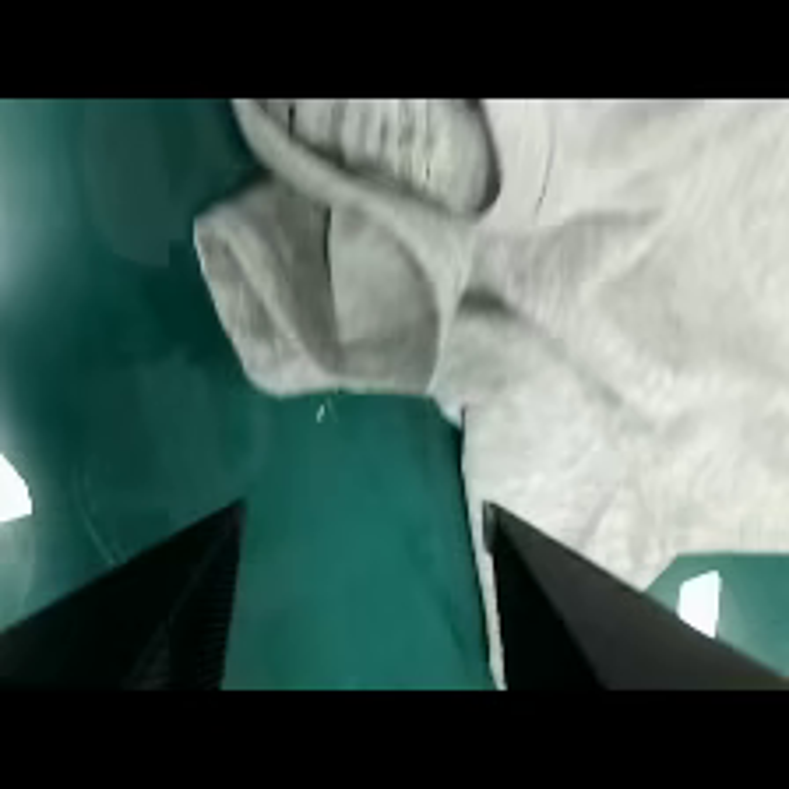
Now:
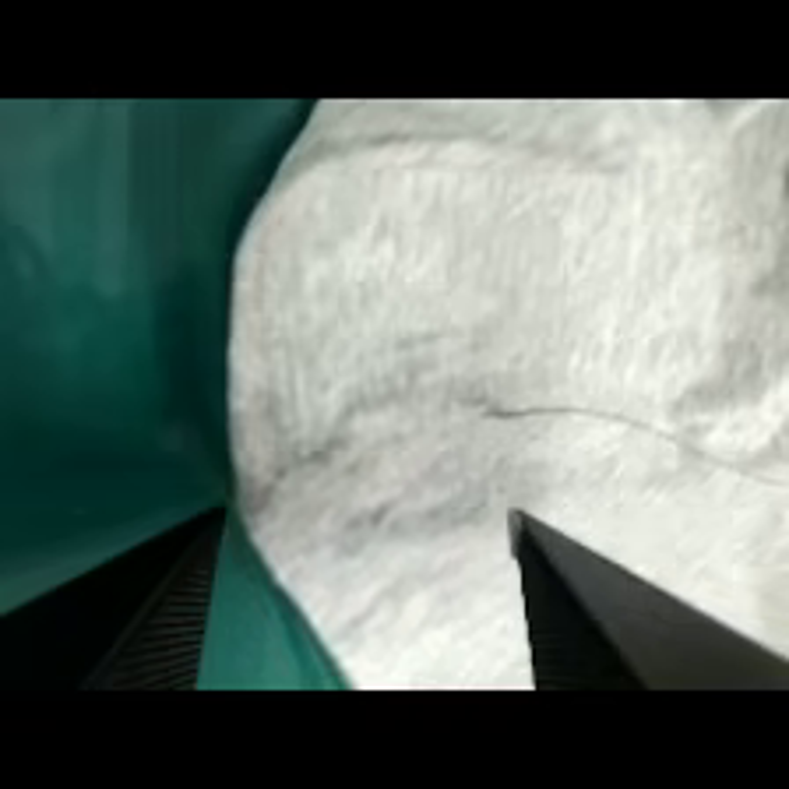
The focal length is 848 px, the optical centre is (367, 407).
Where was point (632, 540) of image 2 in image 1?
[640, 560]
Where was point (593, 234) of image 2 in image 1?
[551, 369]
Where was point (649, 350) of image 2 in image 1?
[616, 430]
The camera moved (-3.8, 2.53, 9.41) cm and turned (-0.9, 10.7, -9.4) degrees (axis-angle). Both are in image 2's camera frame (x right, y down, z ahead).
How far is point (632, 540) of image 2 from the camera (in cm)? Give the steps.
Same point in image 1: (640, 560)
Lens distortion: small
With the camera's turn undone = (640, 560) rotated by (0.9, -10.7, 9.4) degrees = (447, 569)
Shift in x = 447 - 632 = -185 px
Pixels from centre = 447 - 367 = 80 px
Depth = (focal length * move right - pixels from centre * move ahead) / shift = (848 * (-3.8) - 80 * 9.41) / (-185) = (-3222.4 - 752.8) / (-185) = -3975.2 / (-185) = 21.5 cm
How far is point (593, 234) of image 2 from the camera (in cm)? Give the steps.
Same point in image 1: (551, 369)
Lens distortion: small
With the camera's turn undone = (551, 369) rotated by (0.9, -10.7, 9.4) degrees = (395, 374)
Shift in x = 395 - 593 = -198 px
Pixels from centre = 395 - 367 = 28 px
Depth = (focal length * move right - pixels from centre * move ahead) / shift = (848 * (-3.8) - 28 * 9.41) / (-198) = (-3222.4 - 263.48) / (-198) = -3485.88 / (-198) = 17.6 cm
